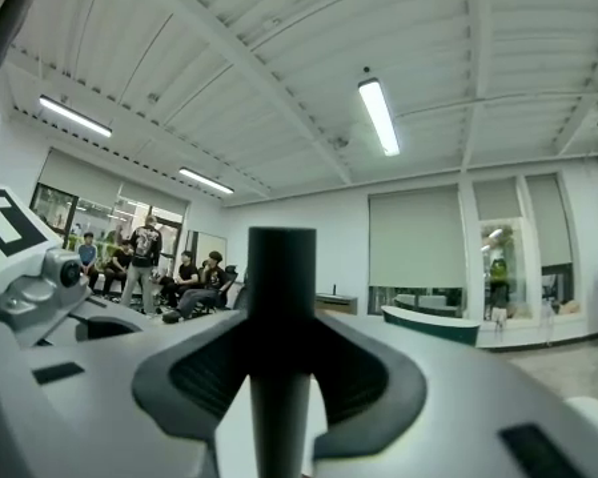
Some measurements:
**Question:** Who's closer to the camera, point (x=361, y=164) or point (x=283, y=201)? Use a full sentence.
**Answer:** Of point (x=361, y=164) and point (x=283, y=201), the camera is closer to point (x=361, y=164).

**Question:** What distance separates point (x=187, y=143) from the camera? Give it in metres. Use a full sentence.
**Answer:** Point (x=187, y=143) sits 2.67 meters from the camera.

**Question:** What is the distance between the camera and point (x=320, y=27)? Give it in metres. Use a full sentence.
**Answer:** The estimated depth of point (x=320, y=27) from the camera is 1.07 meters.

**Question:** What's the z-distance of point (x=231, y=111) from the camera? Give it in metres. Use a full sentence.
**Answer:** Point (x=231, y=111) lies at roughly 2.06 meters from the camera.

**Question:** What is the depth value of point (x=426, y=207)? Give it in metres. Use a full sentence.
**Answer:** The range from the camera to point (x=426, y=207) is 3.04 meters.

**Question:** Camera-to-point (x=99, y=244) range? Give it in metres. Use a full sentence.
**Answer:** The camera's distance to point (x=99, y=244) comes out to 3.12 meters.

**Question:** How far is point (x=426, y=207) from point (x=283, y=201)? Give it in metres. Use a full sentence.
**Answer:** Between point (x=426, y=207) and point (x=283, y=201), the distance is 2.86 meters.

